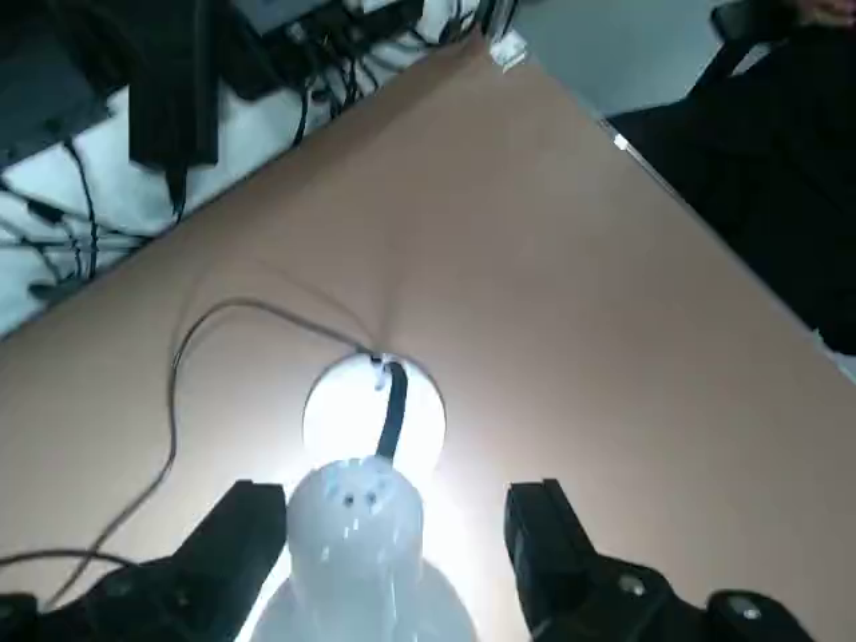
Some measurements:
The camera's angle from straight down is 18 deg.
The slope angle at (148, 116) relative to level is 29 deg.
